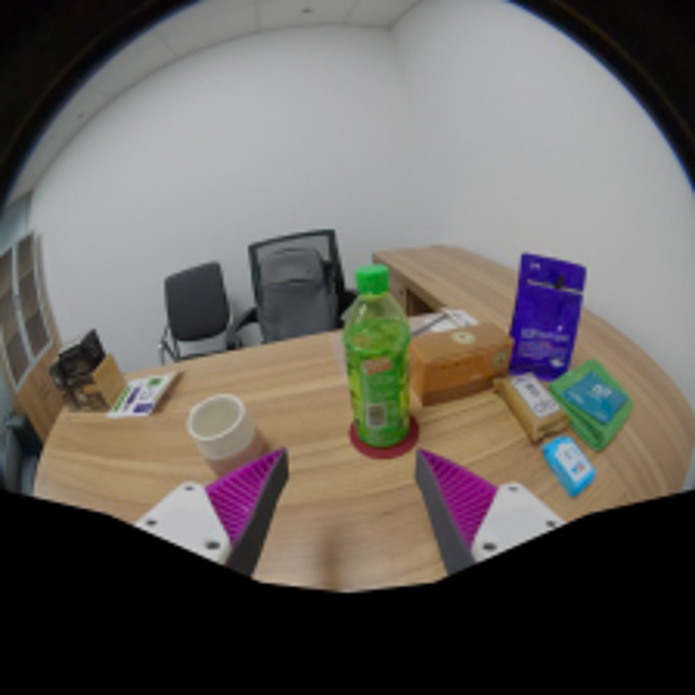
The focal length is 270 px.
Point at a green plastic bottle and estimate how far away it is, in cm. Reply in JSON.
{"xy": [376, 330], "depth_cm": 23.0}
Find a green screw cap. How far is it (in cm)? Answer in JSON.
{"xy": [370, 277], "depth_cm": 22.2}
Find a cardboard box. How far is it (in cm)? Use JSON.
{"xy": [457, 364], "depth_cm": 32.3}
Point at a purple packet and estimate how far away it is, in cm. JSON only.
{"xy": [550, 290], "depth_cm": 31.0}
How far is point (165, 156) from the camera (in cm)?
101.8
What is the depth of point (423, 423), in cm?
32.9
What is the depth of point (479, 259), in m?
1.023
